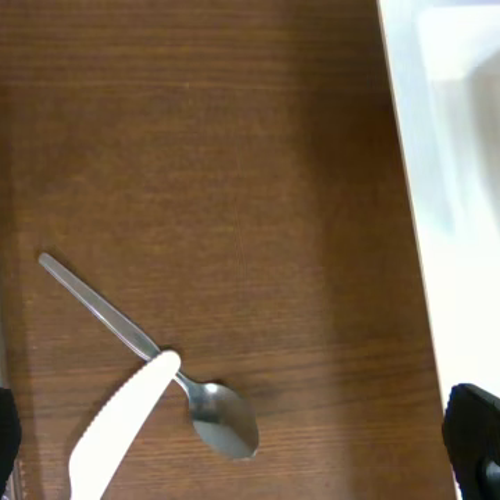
Suppose the frame were flipped horizontally; would the spoon located at column 222, row 415 then be leftward of the white knife located at column 104, row 442?
Options: no | yes
Answer: yes
Would pulling the white knife located at column 104, row 442 toward the spoon located at column 222, row 415 mean dragging it to the right in the image?
Options: no | yes
Answer: yes
